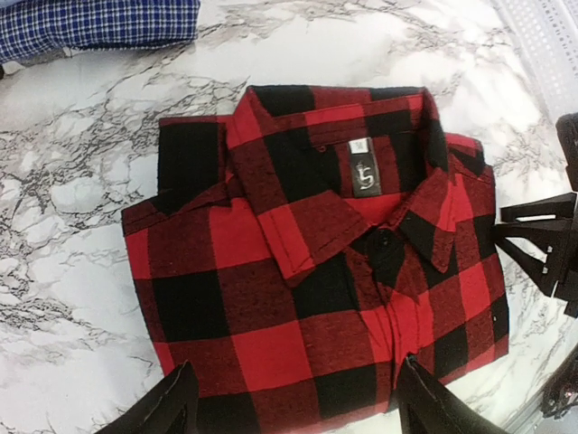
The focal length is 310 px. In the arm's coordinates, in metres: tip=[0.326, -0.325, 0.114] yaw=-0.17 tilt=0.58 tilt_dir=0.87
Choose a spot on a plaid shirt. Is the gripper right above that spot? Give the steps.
Plaid shirt: pixel (295, 289)
Going straight down, the gripper lands at: (258, 328)
Error right in the picture ~ 0.021 m
Error up in the picture ~ 0.021 m
Picture right, in the arm's axes = (cos(yaw), sin(yaw)) = (cos(-0.17), sin(-0.17)) = (0.986, -0.169)
Picture up, in the arm's axes = (-sin(yaw), cos(yaw)) = (0.169, 0.986)
Move = error right * picture right + error up * picture up = 0.021 * (0.986, -0.169) + 0.021 * (0.169, 0.986) = (0.024, 0.017) m
Target = tip + move = (0.326, -0.325) + (0.024, 0.017) = (0.350, -0.308) m
Distance to move = sqrt(0.024**2 + 0.017**2) = 0.029 m
Lined up (within 0.02 m)? 0.029 >= 0.02, so no
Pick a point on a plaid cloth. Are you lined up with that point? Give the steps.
Plaid cloth: pixel (79, 20)
Going straight down, the gripper lands at: (258, 328)
Error right in the picture ~ -0.113 m
Error up in the picture ~ 0.174 m
Picture right, in the arm's axes = (cos(yaw), sin(yaw)) = (cos(-0.17), sin(-0.17)) = (0.986, -0.169)
Picture up, in the arm's axes = (-sin(yaw), cos(yaw)) = (0.169, 0.986)
Move = error right * picture right + error up * picture up = -0.113 * (0.986, -0.169) + 0.174 * (0.169, 0.986) = (-0.082, 0.191) m
Target = tip + move = (0.326, -0.325) + (-0.082, 0.191) = (0.244, -0.134) m
Distance to move = sqrt((-0.082)**2 + 0.191**2) = 0.208 m
Lined up (within 0.02 m)? 0.208 >= 0.02, so no
